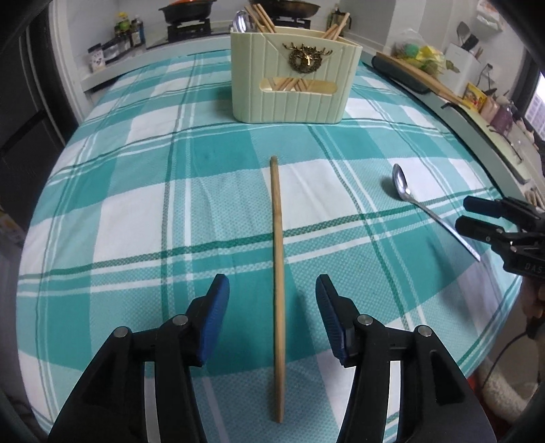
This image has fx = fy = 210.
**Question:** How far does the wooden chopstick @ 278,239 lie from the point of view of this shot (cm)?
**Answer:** About 16.3 cm from the camera.

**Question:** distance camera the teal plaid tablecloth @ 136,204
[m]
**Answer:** The camera is 0.173 m from the teal plaid tablecloth @ 136,204.

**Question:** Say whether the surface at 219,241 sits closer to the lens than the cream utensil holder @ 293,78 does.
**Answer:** Yes.

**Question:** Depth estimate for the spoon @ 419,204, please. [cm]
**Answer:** I'd estimate 19.5 cm.

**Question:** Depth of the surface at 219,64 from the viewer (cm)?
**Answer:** Roughly 40.5 cm from the viewpoint.

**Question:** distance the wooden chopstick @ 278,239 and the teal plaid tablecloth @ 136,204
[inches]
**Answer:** roughly 5.4 in

